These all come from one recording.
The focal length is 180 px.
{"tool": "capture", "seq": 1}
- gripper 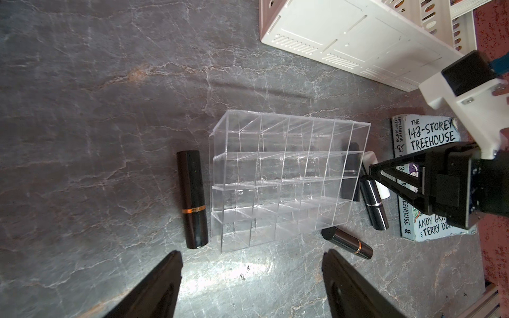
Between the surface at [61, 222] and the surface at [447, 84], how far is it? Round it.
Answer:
35 centimetres
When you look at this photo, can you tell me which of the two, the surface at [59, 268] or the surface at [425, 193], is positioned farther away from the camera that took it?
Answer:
the surface at [425, 193]
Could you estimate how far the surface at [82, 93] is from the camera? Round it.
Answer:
14 centimetres
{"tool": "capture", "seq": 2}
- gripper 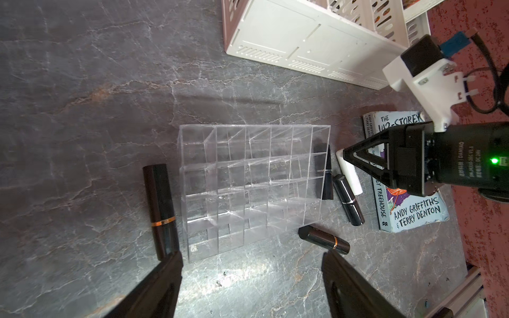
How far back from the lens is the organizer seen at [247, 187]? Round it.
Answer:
21 centimetres
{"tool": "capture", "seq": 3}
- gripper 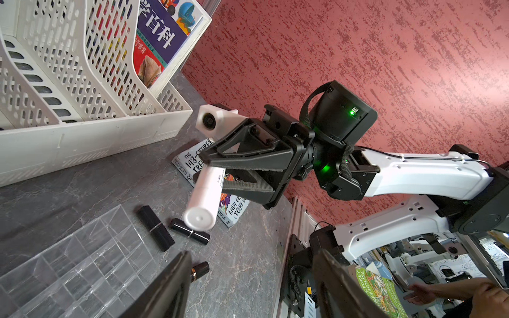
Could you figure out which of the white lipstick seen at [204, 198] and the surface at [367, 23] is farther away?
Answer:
the surface at [367, 23]
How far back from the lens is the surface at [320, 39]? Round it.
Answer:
59 centimetres
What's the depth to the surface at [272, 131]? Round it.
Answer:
19 centimetres
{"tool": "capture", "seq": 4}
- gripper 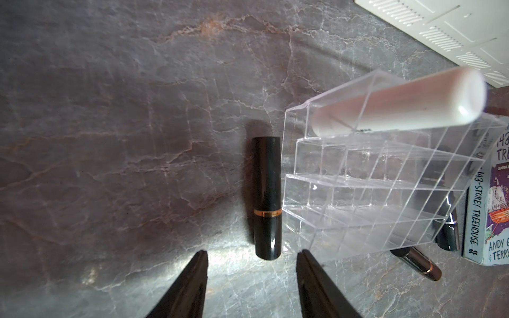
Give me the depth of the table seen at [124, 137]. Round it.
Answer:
10 centimetres
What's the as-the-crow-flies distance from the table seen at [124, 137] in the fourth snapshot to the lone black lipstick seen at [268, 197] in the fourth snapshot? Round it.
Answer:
9 centimetres
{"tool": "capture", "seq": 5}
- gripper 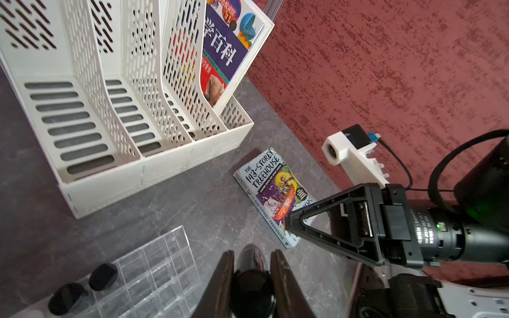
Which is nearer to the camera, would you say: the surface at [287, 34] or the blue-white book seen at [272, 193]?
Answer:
the blue-white book seen at [272, 193]
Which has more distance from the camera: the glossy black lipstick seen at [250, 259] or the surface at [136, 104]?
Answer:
the surface at [136, 104]
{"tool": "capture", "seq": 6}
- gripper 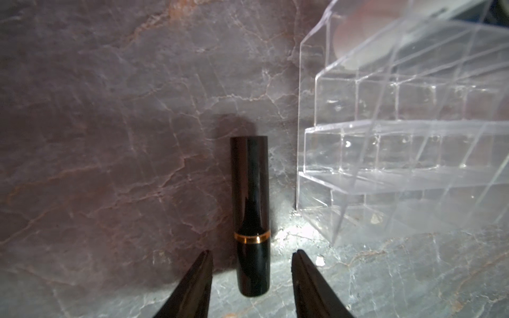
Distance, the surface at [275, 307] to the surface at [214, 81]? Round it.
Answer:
14 centimetres
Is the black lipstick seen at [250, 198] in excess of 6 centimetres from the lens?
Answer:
yes
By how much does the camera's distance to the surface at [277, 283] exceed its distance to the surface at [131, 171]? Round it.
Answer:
2 centimetres
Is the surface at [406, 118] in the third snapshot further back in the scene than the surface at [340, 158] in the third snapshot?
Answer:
yes
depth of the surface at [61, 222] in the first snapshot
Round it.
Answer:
13 centimetres
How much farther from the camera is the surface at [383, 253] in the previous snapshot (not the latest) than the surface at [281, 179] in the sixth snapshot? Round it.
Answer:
4 centimetres
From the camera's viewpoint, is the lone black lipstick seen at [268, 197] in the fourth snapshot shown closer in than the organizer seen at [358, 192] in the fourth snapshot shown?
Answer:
yes
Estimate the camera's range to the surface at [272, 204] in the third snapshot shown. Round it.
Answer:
21 centimetres
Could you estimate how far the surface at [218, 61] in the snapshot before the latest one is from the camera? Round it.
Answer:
36 centimetres
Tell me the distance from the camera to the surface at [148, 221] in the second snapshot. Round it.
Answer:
17 centimetres
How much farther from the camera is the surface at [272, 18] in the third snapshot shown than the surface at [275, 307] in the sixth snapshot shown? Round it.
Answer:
50 centimetres
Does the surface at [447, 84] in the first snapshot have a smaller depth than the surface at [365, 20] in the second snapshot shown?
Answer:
yes
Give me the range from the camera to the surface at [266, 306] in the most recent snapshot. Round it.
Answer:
12 centimetres
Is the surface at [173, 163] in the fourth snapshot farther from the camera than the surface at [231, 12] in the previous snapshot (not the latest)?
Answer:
no
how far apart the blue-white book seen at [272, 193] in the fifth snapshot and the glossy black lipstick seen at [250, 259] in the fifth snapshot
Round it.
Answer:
33 centimetres
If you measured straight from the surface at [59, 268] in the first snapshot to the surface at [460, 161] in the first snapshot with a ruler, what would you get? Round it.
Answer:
33 centimetres
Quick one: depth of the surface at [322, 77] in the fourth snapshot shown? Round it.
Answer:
15 centimetres
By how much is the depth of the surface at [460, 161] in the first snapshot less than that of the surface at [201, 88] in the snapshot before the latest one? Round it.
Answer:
21 centimetres
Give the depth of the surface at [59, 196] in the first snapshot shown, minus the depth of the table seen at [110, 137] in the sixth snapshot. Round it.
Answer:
4 centimetres
